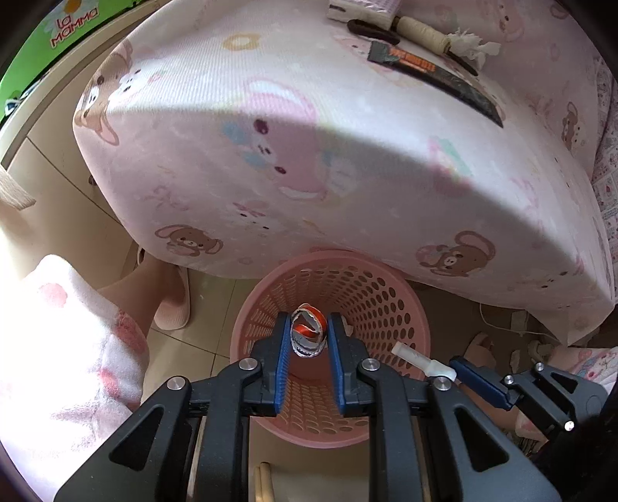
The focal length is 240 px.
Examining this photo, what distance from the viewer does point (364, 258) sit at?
281mm

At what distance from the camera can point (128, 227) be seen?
19.3 centimetres

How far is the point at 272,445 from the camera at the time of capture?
0.383m

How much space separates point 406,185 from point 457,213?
0.102 feet

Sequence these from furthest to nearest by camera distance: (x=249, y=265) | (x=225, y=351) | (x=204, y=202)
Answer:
1. (x=225, y=351)
2. (x=249, y=265)
3. (x=204, y=202)

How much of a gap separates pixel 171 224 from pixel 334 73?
0.652 feet

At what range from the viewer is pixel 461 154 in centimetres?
8.0

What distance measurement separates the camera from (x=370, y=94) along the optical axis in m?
0.084

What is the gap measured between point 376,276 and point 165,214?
25.9 centimetres

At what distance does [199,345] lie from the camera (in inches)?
16.94

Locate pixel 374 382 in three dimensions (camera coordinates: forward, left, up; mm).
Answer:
(70, -23, -42)

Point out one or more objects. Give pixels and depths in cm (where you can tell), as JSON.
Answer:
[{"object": "black hair tie", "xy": [372, 30]}, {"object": "crumpled white tissue", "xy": [473, 44]}, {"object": "crumpled red-and-white wrapper", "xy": [306, 334], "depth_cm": 12.0}, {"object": "pink bear-print chair cover", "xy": [309, 154], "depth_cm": 8.4}, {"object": "green box", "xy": [58, 34]}, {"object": "white tube", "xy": [418, 359]}]

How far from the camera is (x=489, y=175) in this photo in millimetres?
79

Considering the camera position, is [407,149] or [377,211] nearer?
[407,149]

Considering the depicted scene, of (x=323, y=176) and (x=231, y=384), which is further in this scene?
(x=323, y=176)

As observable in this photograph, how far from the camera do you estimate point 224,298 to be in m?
0.465

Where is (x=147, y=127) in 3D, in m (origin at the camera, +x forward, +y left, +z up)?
(0.082, 0.077, 0.063)

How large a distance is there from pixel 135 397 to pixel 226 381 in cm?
20.5
